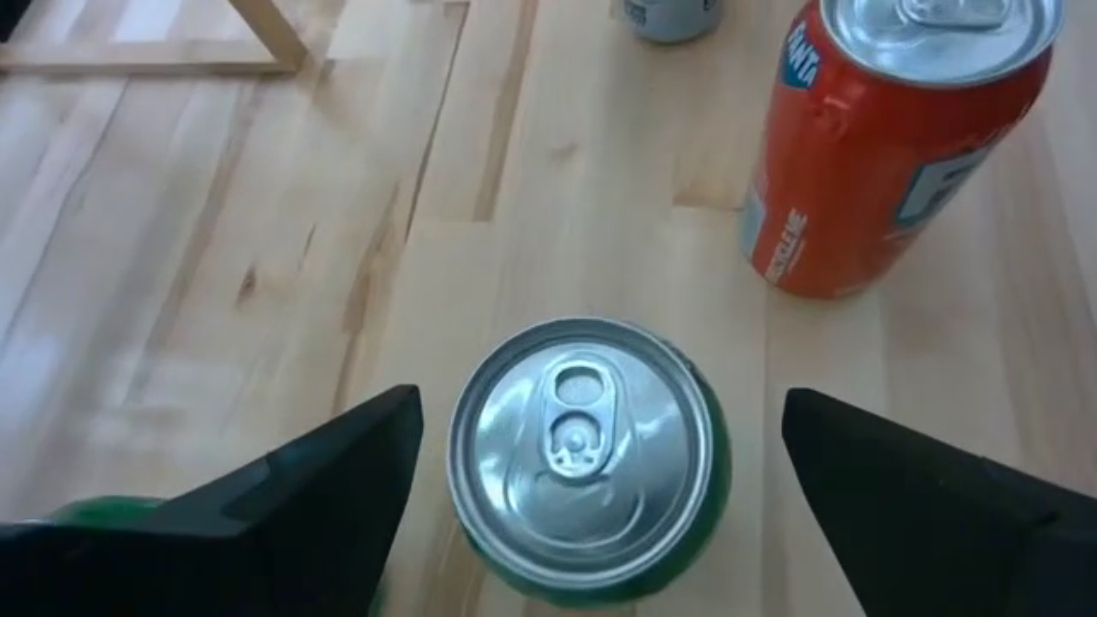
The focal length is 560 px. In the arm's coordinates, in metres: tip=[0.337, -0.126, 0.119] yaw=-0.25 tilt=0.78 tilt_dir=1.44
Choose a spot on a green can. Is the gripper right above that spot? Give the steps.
Green can: at (583, 455)
Going straight down, the gripper lands at: (605, 414)
Gap right in the picture ~ -0.004 m
Gap up in the picture ~ -0.008 m
Picture right, in the arm's axes = (cos(yaw), sin(yaw)) = (cos(-0.25), sin(-0.25)) = (0.969, -0.247)
Picture up, in the arm's axes = (-sin(yaw), cos(yaw)) = (0.247, 0.969)
Move = gap right * picture right + gap up * picture up = -0.004 * (0.969, -0.247) + (-0.008) * (0.247, 0.969) = (-0.006, -0.007) m
Target = tip + move = (0.337, -0.126) + (-0.006, -0.007) = (0.331, -0.133) m
Length of the move = sqrt((-0.006)**2 + (-0.007)**2) = 0.009 m
Lined up (within 0.02 m)? 0.009 < 0.02, so yes
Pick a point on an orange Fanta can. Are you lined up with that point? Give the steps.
Orange Fanta can: at (892, 139)
Going straight down, the gripper lands at: (605, 414)
Gap right in the picture ~ 0.077 m
Gap up in the picture ~ 0.071 m
Picture right, in the arm's axes = (cos(yaw), sin(yaw)) = (cos(-0.25), sin(-0.25)) = (0.969, -0.247)
Picture up, in the arm's axes = (-sin(yaw), cos(yaw)) = (0.247, 0.969)
Move = gap right * picture right + gap up * picture up = 0.077 * (0.969, -0.247) + 0.071 * (0.247, 0.969) = (0.092, 0.050) m
Target = tip + move = (0.337, -0.126) + (0.092, 0.050) = (0.429, -0.076) m
Length of the move = sqrt(0.092**2 + 0.050**2) = 0.105 m
Lined up (within 0.02 m)? 0.105 >= 0.02, so no
